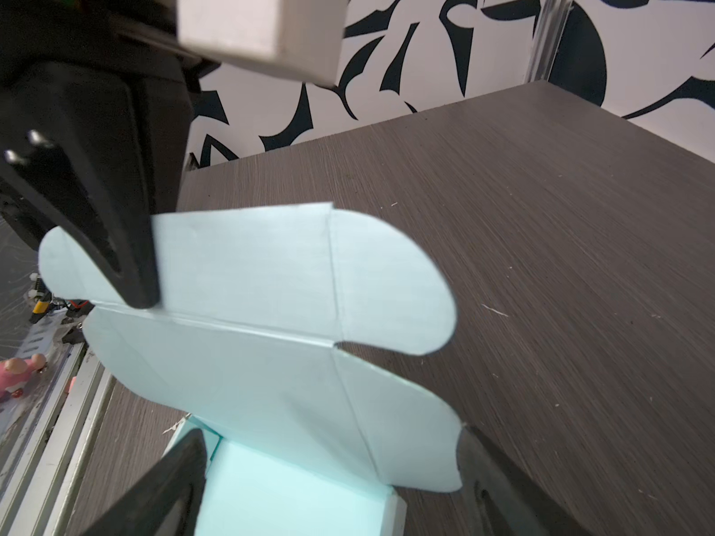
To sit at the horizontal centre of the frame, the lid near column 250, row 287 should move right.
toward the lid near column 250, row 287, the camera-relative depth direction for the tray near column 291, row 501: closer
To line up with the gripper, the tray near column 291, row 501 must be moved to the right in this image.
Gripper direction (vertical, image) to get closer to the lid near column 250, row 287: up.
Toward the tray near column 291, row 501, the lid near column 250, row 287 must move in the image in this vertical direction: down.
